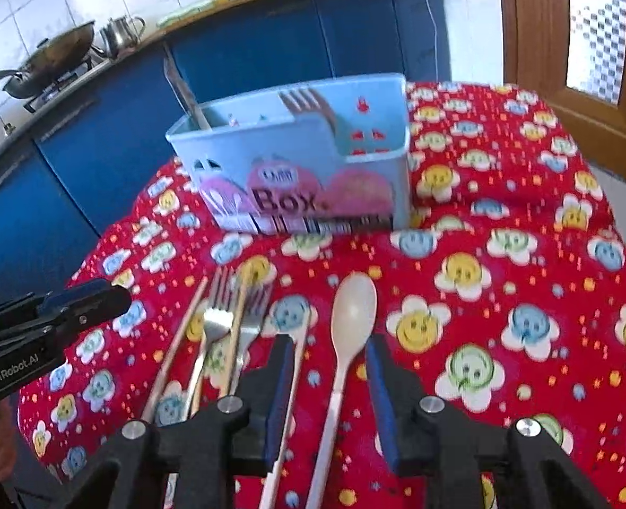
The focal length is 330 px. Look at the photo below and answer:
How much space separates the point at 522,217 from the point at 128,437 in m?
0.306

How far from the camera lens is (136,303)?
10.78 inches

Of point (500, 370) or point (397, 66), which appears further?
point (397, 66)

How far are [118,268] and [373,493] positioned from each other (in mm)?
331

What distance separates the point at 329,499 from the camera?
0.439ft

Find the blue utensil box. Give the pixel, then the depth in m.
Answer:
(295, 169), 0.228 m

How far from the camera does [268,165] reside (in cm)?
23.0

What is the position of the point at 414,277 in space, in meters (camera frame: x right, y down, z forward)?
(0.069, 0.016, 0.216)

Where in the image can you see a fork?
[298, 100]

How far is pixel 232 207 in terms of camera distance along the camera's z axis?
28.0 centimetres

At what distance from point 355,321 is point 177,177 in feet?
1.128

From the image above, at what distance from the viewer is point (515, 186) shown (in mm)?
250

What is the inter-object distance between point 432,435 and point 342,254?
18.7cm

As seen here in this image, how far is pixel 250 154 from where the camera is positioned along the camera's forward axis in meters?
0.227

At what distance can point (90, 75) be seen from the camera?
0.511 m

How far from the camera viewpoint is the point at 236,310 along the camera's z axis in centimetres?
23.0

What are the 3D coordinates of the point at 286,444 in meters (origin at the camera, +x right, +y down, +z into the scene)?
(-0.016, 0.107, 0.161)

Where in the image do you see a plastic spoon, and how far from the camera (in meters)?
(351,318), 0.200 meters

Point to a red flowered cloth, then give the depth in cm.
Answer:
[513, 190], 25.0 cm

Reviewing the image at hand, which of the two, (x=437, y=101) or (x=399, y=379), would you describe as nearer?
(x=399, y=379)

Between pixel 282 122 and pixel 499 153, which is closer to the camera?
pixel 282 122
